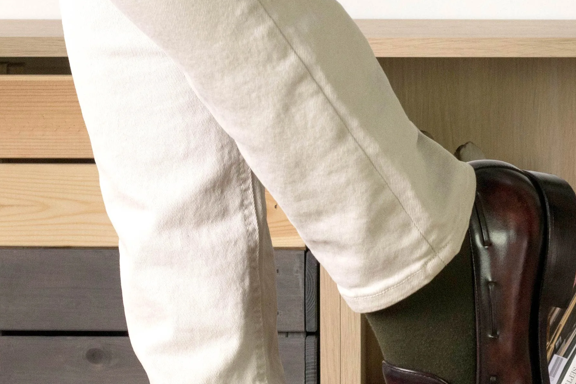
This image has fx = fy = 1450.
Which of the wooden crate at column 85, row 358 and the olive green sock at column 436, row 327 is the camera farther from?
The wooden crate
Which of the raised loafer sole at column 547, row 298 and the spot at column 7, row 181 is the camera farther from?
The spot at column 7, row 181
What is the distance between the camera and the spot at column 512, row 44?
135.5 cm
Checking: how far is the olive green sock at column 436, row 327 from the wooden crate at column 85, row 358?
59.3 cm
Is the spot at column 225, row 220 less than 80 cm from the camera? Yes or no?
No
